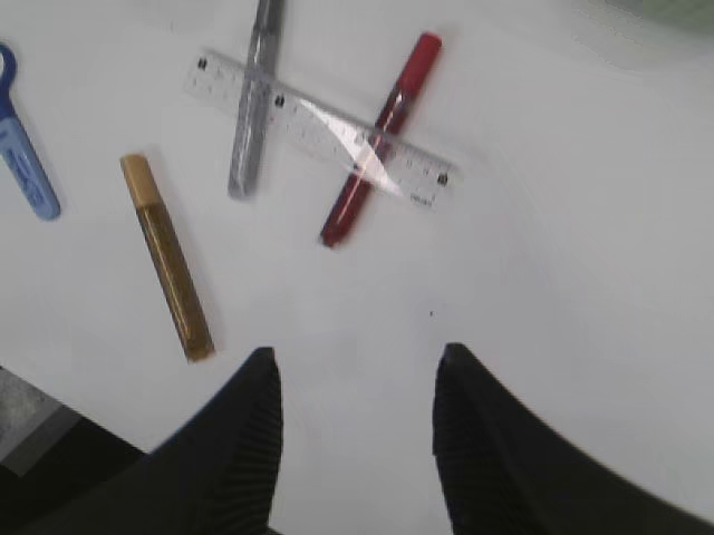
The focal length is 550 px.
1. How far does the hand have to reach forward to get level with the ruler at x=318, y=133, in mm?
199 mm
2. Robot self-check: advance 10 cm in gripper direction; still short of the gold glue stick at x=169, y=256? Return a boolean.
true
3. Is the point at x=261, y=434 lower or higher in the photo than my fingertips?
lower
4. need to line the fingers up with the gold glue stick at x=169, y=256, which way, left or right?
left
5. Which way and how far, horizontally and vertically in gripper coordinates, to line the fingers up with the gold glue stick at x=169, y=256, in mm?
104 mm left, 64 mm down
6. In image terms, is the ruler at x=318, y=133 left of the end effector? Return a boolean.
true
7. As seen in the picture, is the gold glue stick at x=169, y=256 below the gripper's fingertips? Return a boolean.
false
